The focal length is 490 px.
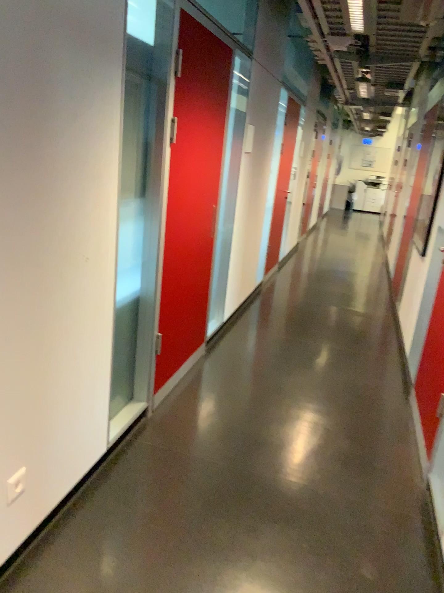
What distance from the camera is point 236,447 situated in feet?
8.57

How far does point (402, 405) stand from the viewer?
3.24m

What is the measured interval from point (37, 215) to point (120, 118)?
641 millimetres

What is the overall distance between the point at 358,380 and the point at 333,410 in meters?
0.56

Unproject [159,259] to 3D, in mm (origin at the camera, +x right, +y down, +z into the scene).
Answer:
(-325, -161, 2592)

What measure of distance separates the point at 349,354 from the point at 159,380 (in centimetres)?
179

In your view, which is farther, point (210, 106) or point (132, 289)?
point (210, 106)

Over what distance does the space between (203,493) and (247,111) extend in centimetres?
283

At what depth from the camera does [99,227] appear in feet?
6.31

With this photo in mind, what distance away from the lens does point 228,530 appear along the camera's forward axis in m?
2.03

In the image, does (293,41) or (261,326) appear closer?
(261,326)

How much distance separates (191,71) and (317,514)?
2249mm

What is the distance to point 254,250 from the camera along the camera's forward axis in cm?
489

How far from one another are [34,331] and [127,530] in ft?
3.06

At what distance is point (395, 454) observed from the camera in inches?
106

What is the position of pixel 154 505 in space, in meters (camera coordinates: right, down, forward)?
(-0.29, 0.93, 2.13)

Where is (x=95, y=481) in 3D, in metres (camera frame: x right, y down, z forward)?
(-0.58, 0.88, 2.26)

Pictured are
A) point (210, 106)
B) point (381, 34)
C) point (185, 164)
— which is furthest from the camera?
point (381, 34)

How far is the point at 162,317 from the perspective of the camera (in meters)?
2.78

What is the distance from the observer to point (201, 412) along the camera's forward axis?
2922mm

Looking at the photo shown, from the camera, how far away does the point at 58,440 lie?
1.88 metres

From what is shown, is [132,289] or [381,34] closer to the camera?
[132,289]

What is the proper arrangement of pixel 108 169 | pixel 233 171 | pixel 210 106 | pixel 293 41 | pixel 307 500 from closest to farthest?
pixel 108 169
pixel 307 500
pixel 210 106
pixel 233 171
pixel 293 41
